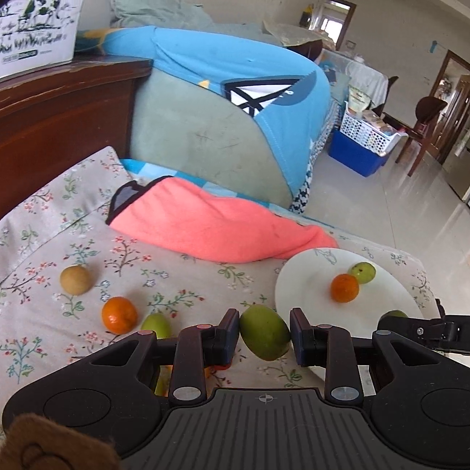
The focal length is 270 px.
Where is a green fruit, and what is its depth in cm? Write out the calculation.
Position in the image: (265, 333)
Edge pixels: (248, 347), (280, 317)
Size in the image = √((280 − 248)² + (347 − 317)²) = 44 px
Physical size ≈ 2.3 cm
Depth = focal length × physical size / size in the image = 270 × 2.3 / 44 = 14.1 cm
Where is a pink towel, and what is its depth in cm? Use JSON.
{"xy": [172, 214], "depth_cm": 29.6}
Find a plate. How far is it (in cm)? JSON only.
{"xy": [303, 283], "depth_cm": 29.7}
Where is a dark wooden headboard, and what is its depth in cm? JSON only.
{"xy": [56, 108], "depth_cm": 21.6}
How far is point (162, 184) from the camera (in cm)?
31.1
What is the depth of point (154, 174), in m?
0.401
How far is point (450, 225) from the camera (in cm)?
164.6
